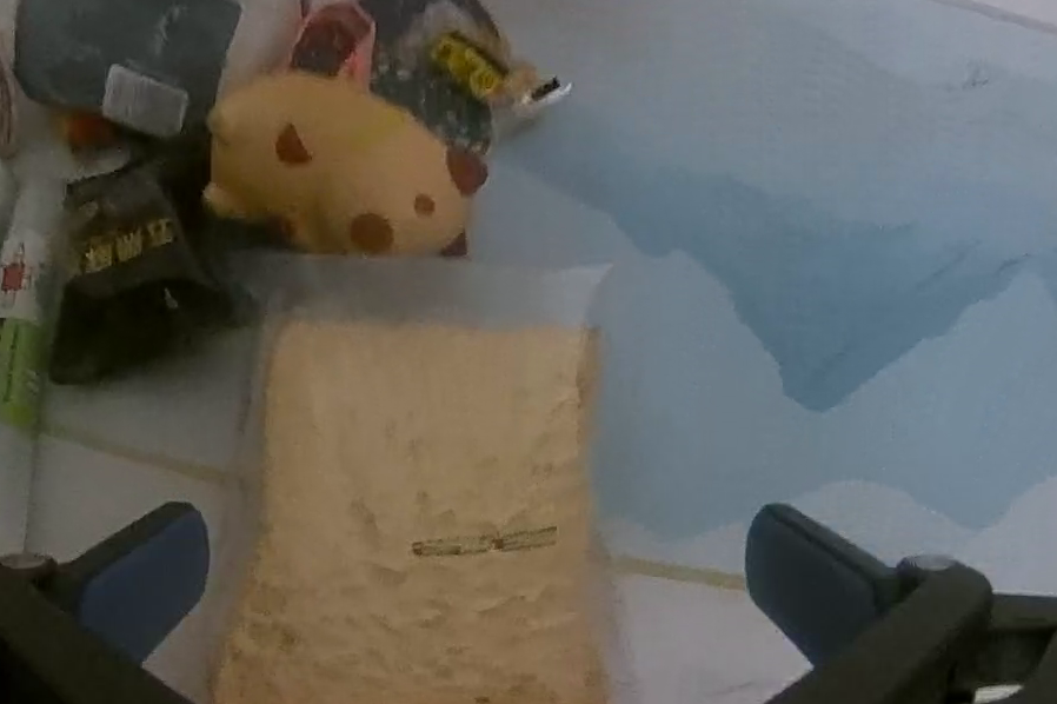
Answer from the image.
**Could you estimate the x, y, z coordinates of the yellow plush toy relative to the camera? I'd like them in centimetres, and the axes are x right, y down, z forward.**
(-4.4, -3.8, 22.3)

